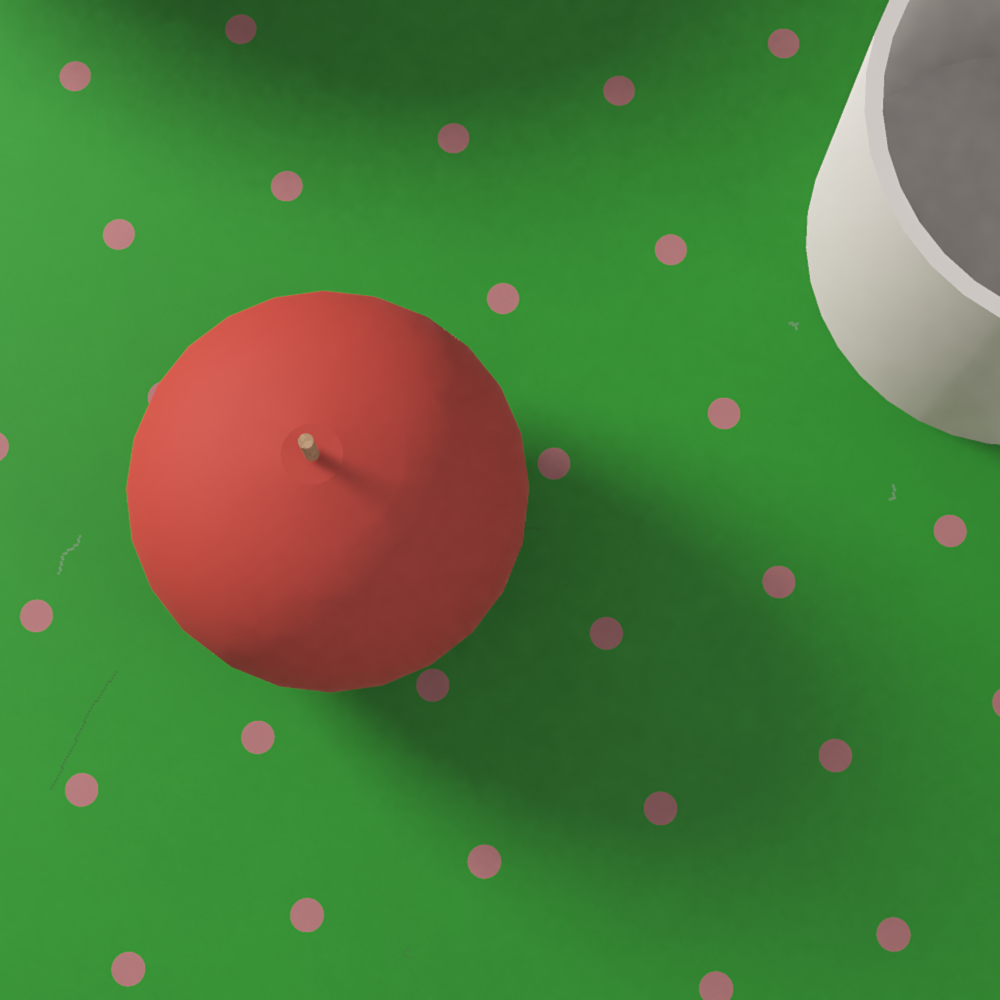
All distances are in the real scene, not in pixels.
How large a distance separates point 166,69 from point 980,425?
0.582ft

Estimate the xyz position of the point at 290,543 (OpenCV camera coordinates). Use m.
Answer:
(-0.035, 0.007, 0.358)

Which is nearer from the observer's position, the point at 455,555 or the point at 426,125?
the point at 455,555

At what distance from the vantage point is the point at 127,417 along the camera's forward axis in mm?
428

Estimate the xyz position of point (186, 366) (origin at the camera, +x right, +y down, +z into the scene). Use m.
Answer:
(-0.054, -0.023, 0.375)

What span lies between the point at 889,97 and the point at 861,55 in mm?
12

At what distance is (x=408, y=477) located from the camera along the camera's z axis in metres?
0.360

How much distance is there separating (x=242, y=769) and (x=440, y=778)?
3.8cm

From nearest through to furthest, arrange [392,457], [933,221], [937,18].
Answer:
[392,457] < [937,18] < [933,221]

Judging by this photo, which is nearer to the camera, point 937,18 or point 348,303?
point 348,303

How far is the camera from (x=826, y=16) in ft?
1.448

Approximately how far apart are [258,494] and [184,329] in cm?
8.3

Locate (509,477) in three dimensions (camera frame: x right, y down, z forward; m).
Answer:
(0.002, -0.004, 0.376)

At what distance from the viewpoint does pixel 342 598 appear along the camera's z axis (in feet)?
1.184

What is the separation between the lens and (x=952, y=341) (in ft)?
1.230

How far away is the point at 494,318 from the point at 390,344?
65mm

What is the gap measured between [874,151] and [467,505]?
0.293ft

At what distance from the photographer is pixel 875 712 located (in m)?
0.415

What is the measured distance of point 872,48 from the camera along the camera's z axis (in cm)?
36.0

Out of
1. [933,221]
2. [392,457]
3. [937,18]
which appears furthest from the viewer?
[933,221]

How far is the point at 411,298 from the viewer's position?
431 mm

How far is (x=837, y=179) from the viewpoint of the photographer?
0.390m
